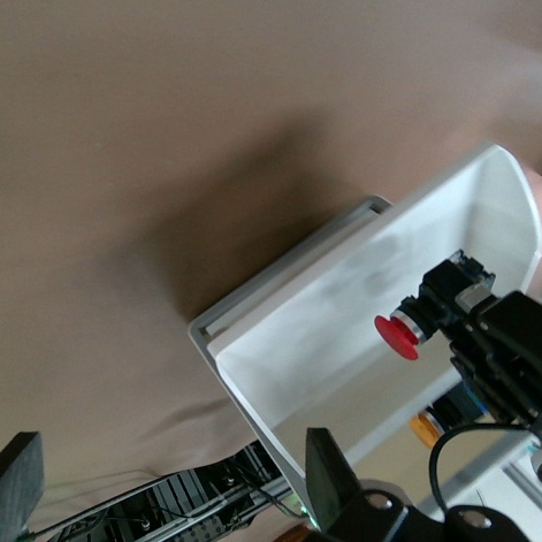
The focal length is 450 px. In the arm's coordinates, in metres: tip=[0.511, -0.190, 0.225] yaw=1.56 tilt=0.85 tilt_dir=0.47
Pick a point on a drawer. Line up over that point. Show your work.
Drawer: at (317, 336)
Going straight down, the gripper lands at: (32, 149)
Error right in the image: about 0.203 m
Error up in the image: about -0.224 m
Image right, in the arm's axes = (cos(yaw), sin(yaw)) = (cos(1.56), sin(1.56)) = (0.011, 1.000)
Image up, in the arm's axes = (-sin(yaw), cos(yaw)) = (-1.000, 0.011)
Move = error right * image right + error up * image up = 0.203 * (0.011, 1.000) + (-0.224) * (-1.000, 0.011) = (0.226, 0.201) m
Target = tip + move = (0.511, -0.190) + (0.226, 0.201) = (0.737, 0.011) m
Length of the move = sqrt(0.226^2 + 0.201^2) = 0.302 m
Already lined up (within 0.02 m)? 0.302 >= 0.02, so no
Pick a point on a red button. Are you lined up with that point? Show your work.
Red button: at (399, 336)
Going straight down, the gripper lands at: (32, 149)
Error right in the image: about 0.218 m
Error up in the image: about -0.145 m
Image right, in the arm's axes = (cos(yaw), sin(yaw)) = (cos(1.56), sin(1.56)) = (0.011, 1.000)
Image up, in the arm's axes = (-sin(yaw), cos(yaw)) = (-1.000, 0.011)
Move = error right * image right + error up * image up = 0.218 * (0.011, 1.000) + (-0.145) * (-1.000, 0.011) = (0.147, 0.216) m
Target = tip + move = (0.511, -0.190) + (0.147, 0.216) = (0.658, 0.026) m
Length of the move = sqrt(0.147^2 + 0.216^2) = 0.261 m
Lined up (within 0.02 m)? 0.261 >= 0.02, so no
